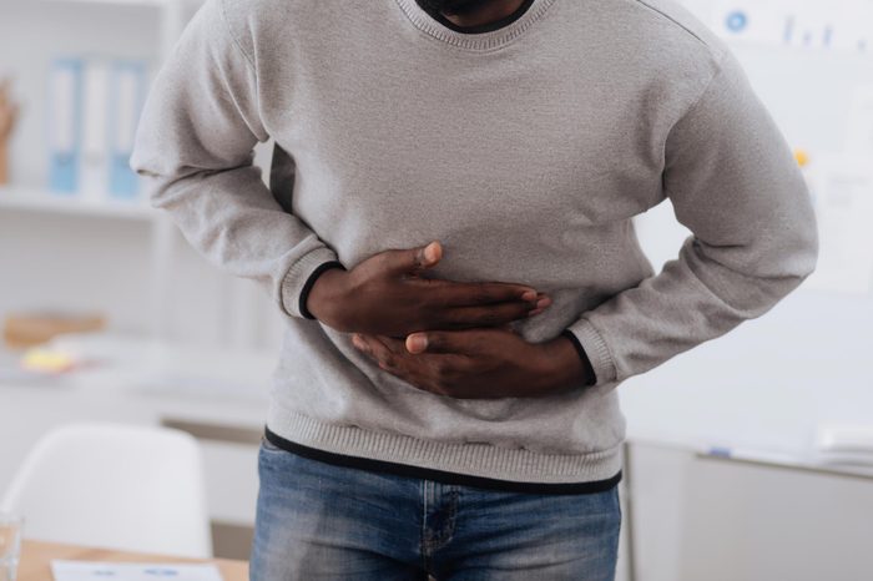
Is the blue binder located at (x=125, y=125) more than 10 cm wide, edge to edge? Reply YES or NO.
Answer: NO.
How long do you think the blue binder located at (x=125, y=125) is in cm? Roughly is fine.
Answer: Looks like 32 cm.
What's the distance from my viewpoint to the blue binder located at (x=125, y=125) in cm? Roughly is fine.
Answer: Its depth is about 446 cm.
